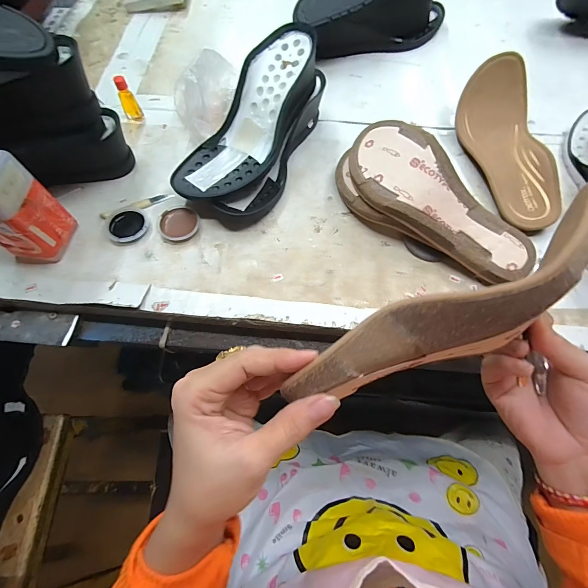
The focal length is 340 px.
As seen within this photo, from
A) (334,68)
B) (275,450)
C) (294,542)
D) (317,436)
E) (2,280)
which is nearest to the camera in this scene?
(275,450)

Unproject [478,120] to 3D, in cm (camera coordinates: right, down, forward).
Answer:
(23.4, -22.0, 43.0)

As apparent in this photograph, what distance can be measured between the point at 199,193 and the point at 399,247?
22.3 cm

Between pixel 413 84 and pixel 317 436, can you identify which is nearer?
pixel 413 84

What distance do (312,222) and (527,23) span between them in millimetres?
525

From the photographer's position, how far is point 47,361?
911 millimetres

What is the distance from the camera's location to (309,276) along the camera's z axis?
354 mm

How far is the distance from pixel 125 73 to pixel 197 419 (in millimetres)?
541

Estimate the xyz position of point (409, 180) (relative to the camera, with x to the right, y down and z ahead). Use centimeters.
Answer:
(11.5, -11.3, 33.6)

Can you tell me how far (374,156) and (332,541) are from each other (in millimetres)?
413

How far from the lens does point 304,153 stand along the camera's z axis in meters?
0.43

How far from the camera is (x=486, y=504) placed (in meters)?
0.45

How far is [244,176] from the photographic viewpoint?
371 mm

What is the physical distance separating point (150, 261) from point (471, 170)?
15.57 inches

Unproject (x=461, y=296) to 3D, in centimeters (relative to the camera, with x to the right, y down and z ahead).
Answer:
(8.9, 0.1, 18.0)

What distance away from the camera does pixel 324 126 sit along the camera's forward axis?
1.479ft

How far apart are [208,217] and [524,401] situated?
337 millimetres

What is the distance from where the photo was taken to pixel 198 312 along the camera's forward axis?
0.33 metres

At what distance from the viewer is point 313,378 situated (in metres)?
0.19

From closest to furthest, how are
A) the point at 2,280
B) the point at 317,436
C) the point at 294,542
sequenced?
the point at 2,280 < the point at 294,542 < the point at 317,436

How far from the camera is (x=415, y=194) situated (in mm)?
333

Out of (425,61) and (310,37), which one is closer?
(310,37)

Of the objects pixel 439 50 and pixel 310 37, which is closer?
pixel 310 37
